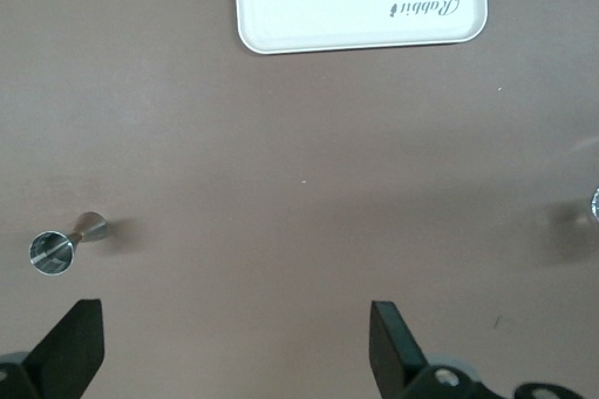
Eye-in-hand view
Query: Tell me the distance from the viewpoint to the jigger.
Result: 0.489 m.
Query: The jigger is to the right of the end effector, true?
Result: No.
